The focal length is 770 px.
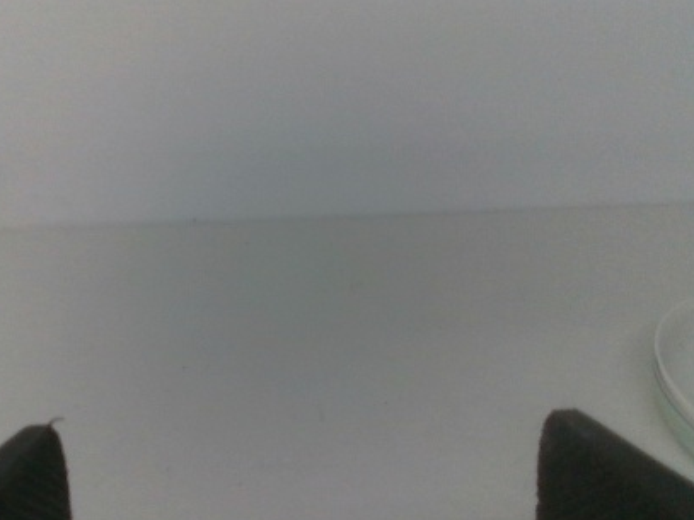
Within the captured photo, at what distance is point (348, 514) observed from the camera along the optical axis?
13.83 inches

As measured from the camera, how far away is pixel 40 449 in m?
0.10

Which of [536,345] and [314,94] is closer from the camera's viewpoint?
[536,345]

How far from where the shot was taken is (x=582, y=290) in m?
0.54

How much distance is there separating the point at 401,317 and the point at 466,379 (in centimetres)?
7.4

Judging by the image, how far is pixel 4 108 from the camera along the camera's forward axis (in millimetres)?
582

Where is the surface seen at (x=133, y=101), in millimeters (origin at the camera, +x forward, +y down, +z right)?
(593, -124, -166)

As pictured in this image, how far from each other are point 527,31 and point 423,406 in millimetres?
330

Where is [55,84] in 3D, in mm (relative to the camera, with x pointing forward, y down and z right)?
(579, -134, -222)

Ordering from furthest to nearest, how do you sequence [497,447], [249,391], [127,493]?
[249,391] → [497,447] → [127,493]

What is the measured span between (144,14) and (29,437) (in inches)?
20.23

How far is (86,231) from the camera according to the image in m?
0.62

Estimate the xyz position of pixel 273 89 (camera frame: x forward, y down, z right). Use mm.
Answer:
(605, -133, -57)

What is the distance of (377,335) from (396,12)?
25.5 centimetres

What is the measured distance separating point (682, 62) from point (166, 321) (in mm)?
449

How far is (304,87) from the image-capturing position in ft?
1.99

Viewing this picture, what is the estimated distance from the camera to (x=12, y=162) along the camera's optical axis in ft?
1.98

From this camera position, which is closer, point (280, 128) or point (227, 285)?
point (227, 285)

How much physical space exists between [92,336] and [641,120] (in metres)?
0.47

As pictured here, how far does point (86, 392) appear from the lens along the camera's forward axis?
0.43 meters

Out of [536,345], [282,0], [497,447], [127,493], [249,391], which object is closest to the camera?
[127,493]

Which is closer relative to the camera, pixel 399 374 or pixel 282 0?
pixel 399 374

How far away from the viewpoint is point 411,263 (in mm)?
572
